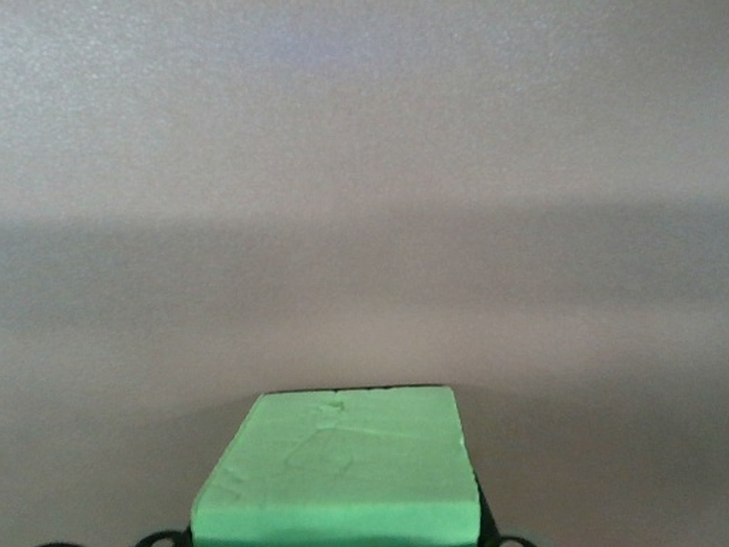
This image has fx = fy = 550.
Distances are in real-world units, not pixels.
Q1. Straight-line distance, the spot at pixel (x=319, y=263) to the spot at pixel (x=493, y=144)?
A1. 5.8 cm.

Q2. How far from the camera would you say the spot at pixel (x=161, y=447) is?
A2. 17.2 cm.

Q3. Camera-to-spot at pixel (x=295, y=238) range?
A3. 15.6 cm.

